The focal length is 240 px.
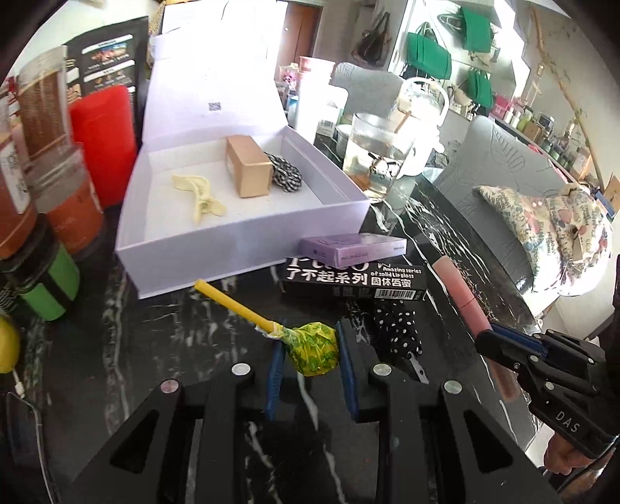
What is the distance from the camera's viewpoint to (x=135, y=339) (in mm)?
143

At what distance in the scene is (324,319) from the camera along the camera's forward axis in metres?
0.190

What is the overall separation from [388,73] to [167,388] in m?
0.936

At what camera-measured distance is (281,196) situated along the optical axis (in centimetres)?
28.6

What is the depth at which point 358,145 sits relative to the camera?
0.262 m

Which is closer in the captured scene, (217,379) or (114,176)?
(217,379)

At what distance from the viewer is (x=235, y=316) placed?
0.177 meters

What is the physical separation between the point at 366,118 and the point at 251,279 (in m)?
0.258

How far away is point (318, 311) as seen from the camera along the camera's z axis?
0.638 feet

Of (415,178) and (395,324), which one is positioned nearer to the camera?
(395,324)

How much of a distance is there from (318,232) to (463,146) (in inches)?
22.67

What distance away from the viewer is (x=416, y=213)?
33.1cm

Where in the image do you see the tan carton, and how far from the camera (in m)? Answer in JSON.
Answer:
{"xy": [248, 171], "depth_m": 0.244}

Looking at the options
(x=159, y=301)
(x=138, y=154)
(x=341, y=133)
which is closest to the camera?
(x=159, y=301)

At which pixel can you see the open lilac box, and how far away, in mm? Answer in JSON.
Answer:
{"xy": [248, 237], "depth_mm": 178}

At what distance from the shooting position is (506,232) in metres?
0.397

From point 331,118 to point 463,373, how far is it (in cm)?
51.0

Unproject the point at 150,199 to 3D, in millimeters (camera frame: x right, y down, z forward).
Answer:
(-198, -78, 243)

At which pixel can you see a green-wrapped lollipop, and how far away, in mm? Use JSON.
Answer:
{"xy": [312, 349], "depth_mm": 100}

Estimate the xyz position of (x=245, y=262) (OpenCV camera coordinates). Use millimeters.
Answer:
(-54, 0, 198)
